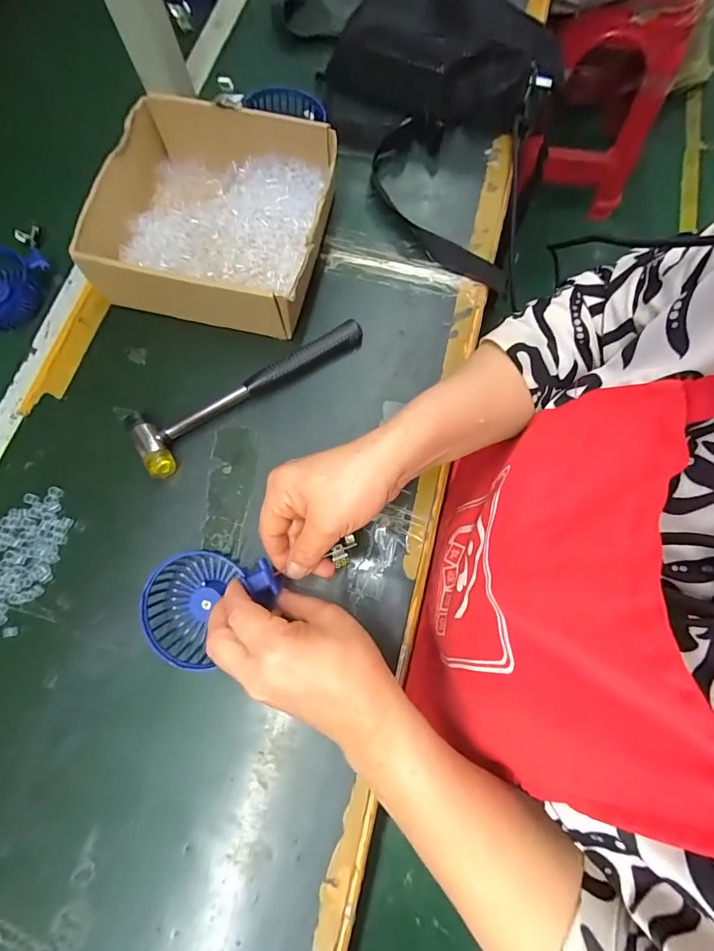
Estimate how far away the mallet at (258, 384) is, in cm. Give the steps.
Edges: (131, 440), (361, 341)
Real size: about 23.9 cm
Apparent size = sqrt((361 - 131)^2 + (440 - 341)^2) = 250 px
Focal length: about 410 px
Distance from the camera = focal length * real size / apparent size = 410 * 23.9 / 250 = 39.2 cm
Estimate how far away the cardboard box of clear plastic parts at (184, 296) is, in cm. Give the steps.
Edges: (90, 188), (323, 237)
Real size: about 23.8 cm
Apparent size = sqrt((323 - 90)^2 + (237 - 188)^2) = 238 px
Distance from the camera = focal length * real size / apparent size = 410 * 23.8 / 238 = 41.0 cm
